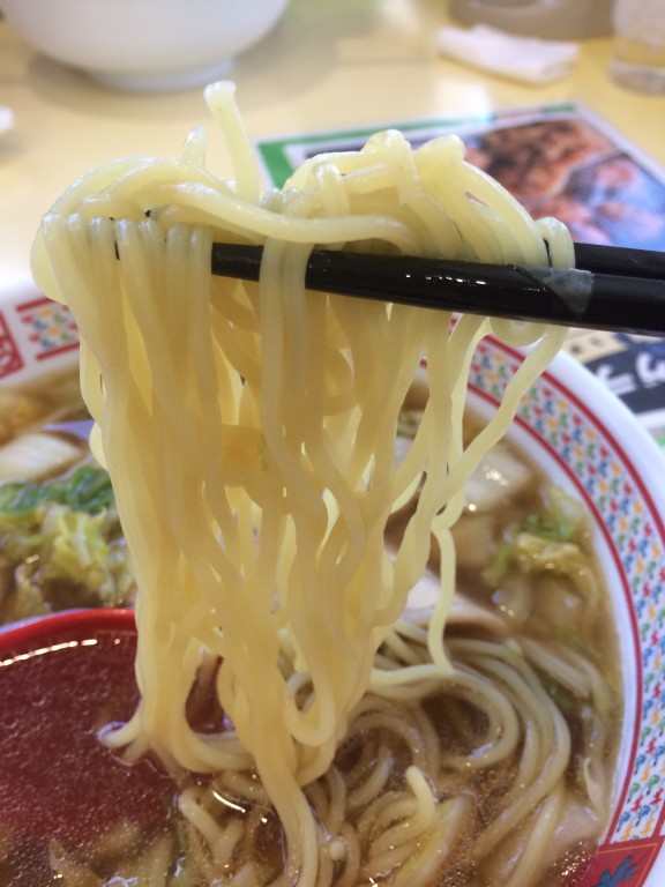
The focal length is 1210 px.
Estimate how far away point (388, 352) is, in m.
0.408
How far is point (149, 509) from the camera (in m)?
0.430
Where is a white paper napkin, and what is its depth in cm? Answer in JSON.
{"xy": [508, 53], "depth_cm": 82.7}
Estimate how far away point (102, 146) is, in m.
0.739
